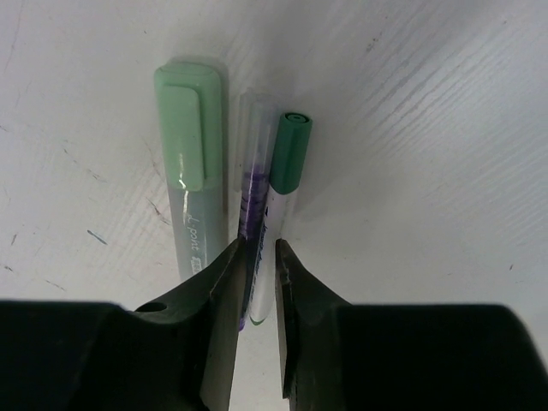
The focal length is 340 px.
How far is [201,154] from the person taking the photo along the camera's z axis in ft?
0.410

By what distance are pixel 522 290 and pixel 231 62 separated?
0.172 metres

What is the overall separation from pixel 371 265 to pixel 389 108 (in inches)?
3.13

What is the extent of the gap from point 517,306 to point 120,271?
0.218 m

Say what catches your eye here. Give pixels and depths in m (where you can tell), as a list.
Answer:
- green-capped white pen [266, 235]: 0.152 m
- opaque clipped cap [185, 128]: 0.119 m
- thick pale-green highlighter [190, 227]: 0.149 m
- clear purple pen [250, 185]

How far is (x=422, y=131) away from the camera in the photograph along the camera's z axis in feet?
0.409

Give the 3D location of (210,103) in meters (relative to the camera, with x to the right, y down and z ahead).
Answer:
(-0.022, -0.038, 0.117)

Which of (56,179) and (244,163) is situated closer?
(244,163)

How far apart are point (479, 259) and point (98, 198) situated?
7.35 inches

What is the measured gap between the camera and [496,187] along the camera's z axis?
134 millimetres

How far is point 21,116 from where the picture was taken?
14.4 centimetres

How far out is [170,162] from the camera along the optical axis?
0.129m

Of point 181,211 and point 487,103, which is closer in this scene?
point 487,103

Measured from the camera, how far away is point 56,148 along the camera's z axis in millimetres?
151

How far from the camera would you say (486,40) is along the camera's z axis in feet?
0.345

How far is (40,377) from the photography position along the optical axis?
3.0 centimetres

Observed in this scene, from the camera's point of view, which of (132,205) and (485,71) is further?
(132,205)

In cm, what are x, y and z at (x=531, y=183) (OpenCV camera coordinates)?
(10.2, -1.1, 13.1)
